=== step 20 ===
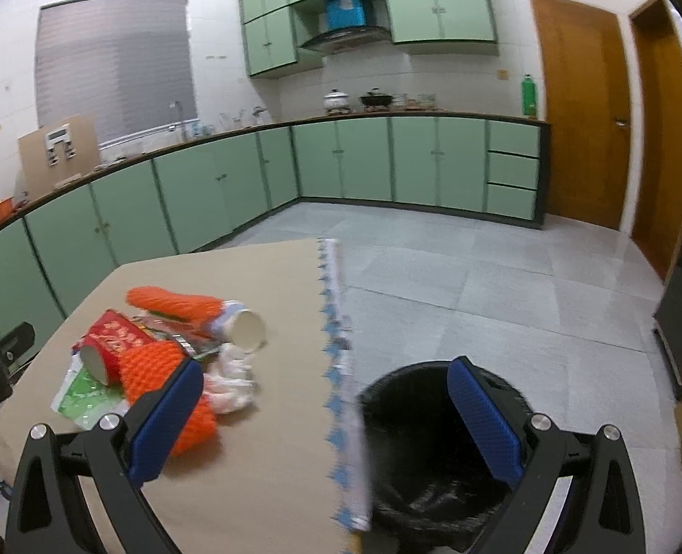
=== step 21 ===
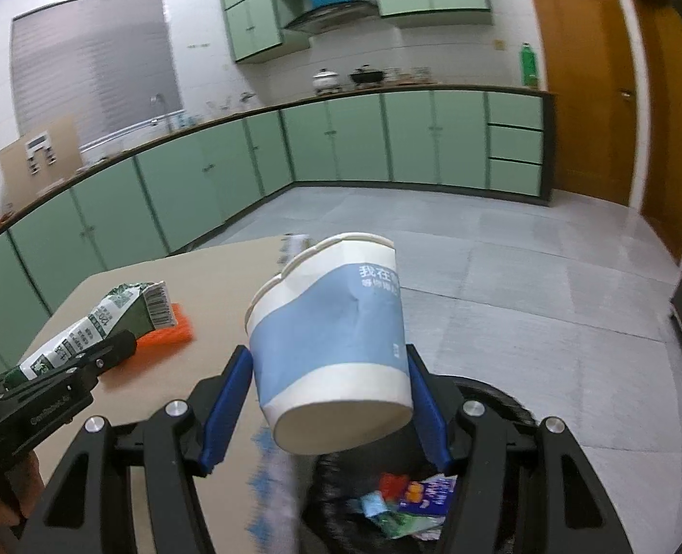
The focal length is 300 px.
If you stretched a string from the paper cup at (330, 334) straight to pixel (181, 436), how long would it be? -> I'd say 5.5cm.
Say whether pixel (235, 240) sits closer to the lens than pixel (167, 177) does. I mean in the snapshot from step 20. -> No.
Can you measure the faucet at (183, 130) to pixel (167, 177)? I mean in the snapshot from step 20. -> roughly 73.7cm
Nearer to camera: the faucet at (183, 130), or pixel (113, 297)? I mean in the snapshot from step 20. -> Pixel (113, 297), by the look of it.
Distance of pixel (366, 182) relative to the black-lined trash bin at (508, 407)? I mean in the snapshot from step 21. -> About 211.2cm, straight-line.
